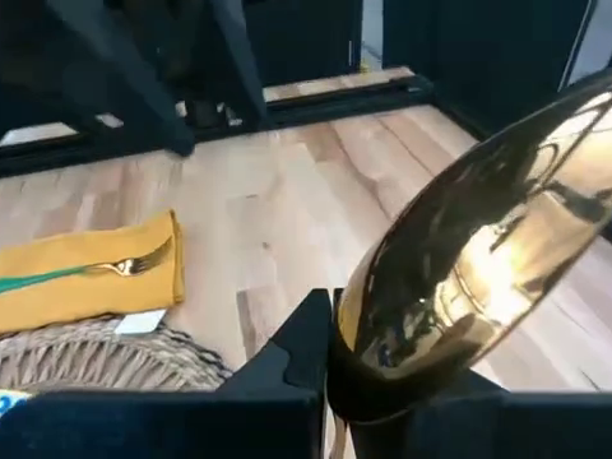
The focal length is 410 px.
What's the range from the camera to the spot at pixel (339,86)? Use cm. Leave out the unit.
76.0
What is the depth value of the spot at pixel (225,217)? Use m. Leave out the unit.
0.477
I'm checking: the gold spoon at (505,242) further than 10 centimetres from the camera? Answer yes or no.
no
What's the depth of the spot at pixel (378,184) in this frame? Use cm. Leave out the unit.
51.2
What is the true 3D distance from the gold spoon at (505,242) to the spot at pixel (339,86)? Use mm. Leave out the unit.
752
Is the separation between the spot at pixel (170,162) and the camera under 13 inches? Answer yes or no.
no
